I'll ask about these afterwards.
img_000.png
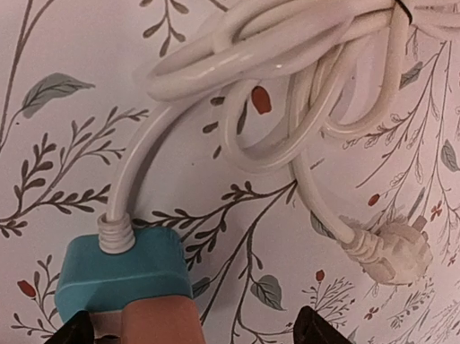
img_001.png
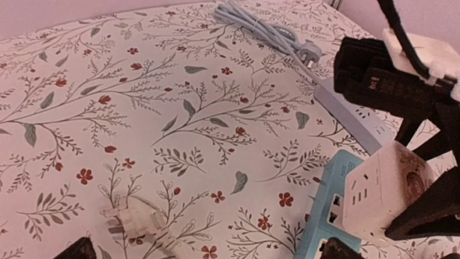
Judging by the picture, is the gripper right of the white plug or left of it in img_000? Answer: left
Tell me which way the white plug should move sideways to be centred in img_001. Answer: left
